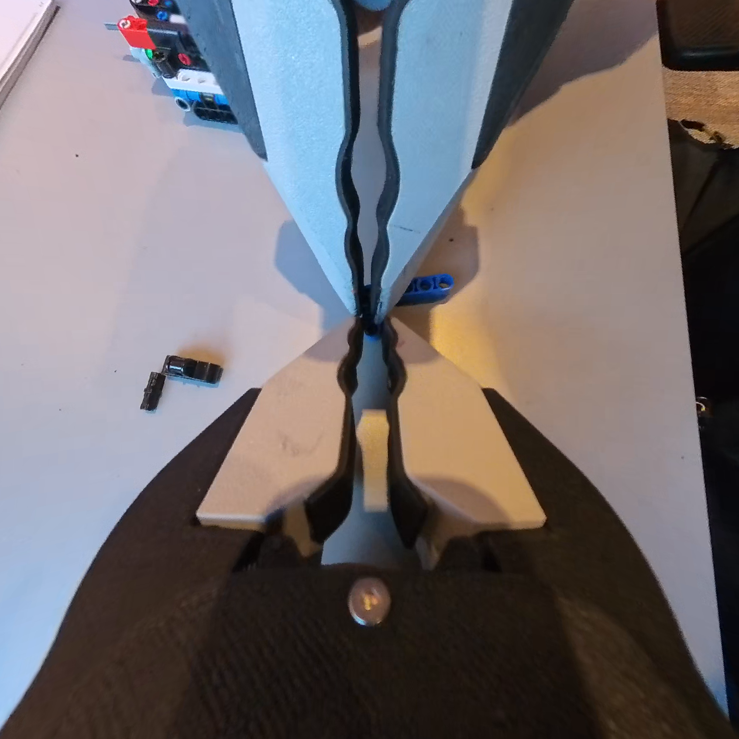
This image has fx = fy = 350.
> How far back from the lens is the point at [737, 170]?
~24.2 cm.
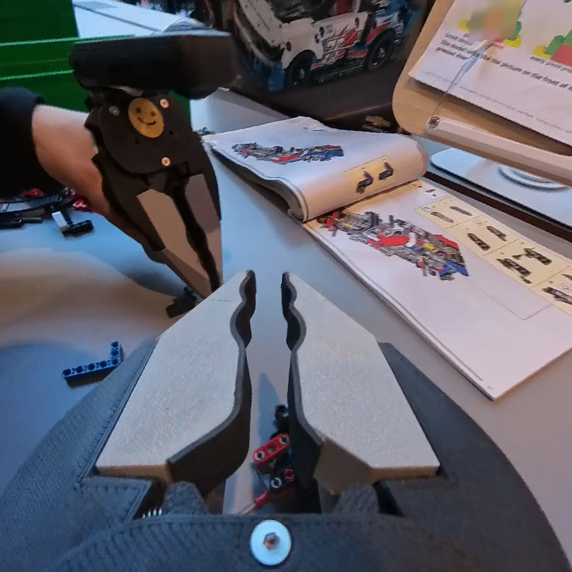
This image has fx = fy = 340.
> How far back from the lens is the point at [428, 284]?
~31.7 cm.
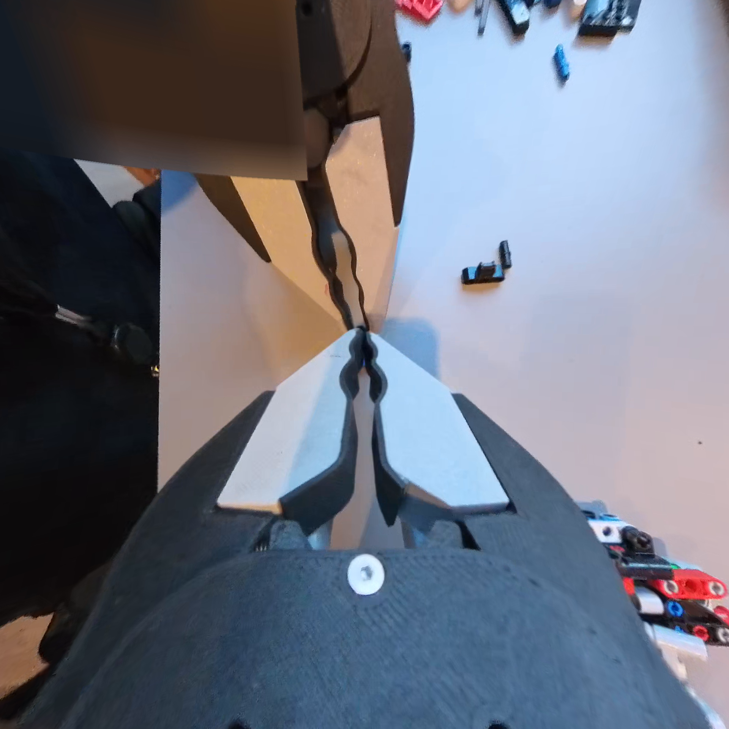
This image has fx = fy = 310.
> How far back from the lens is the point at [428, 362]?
~17.7 cm.
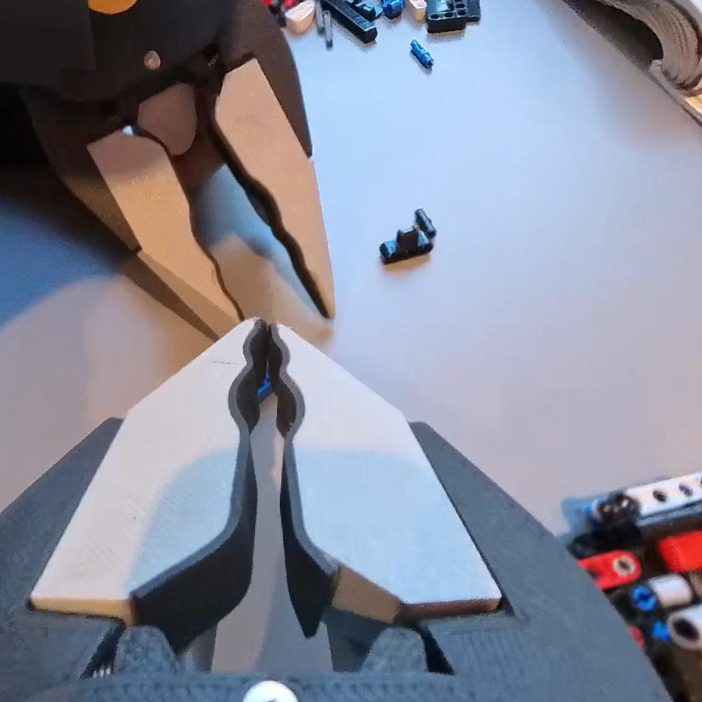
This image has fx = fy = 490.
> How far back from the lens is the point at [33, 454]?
~18.8 cm.
